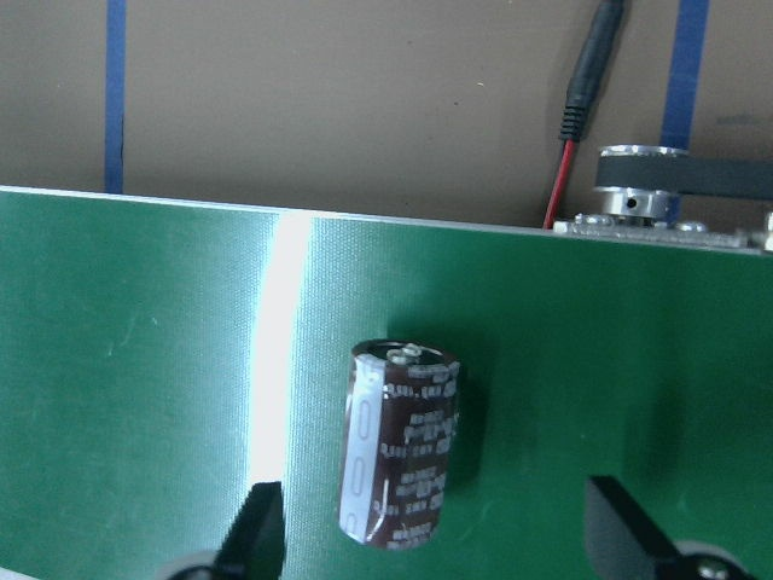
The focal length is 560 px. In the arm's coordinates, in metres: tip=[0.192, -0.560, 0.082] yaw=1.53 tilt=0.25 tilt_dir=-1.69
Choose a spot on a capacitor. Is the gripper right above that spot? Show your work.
Capacitor: at (401, 401)
Where the gripper would land: (431, 496)
Gap right in the picture ≈ -0.004 m
Gap up in the picture ≈ 0.032 m
Picture right, in the arm's axes = (cos(yaw), sin(yaw)) = (cos(1.53), sin(1.53)) = (0.041, 0.999)
Picture up, in the arm's axes = (-sin(yaw), cos(yaw)) = (-0.999, 0.041)
Move = gap right * picture right + gap up * picture up = -0.004 * (0.041, 0.999) + 0.032 * (-0.999, 0.041) = (-0.032, -0.003) m
New position = tip + move = (0.192, -0.560) + (-0.032, -0.003) = (0.160, -0.563) m
Distance to move = sqrt((-0.032)^2 + (-0.003)^2) = 0.032 m
Lined up (within 0.02 m)? 0.032 >= 0.02, so no
